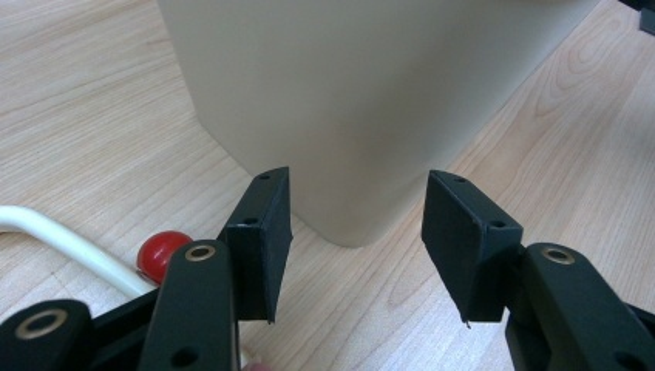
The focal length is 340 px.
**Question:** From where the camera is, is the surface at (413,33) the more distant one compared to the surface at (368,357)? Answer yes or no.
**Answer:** no

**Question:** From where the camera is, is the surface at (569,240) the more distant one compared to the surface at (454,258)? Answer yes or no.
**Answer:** yes

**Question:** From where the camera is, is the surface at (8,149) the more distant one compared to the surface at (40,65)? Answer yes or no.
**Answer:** no

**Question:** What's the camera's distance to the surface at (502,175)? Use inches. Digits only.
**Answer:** 8.4

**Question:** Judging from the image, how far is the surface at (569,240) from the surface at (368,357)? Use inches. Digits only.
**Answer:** 5.5

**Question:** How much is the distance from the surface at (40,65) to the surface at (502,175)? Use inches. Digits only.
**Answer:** 11.6

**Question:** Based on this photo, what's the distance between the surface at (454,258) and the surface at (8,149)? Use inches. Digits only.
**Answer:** 8.7

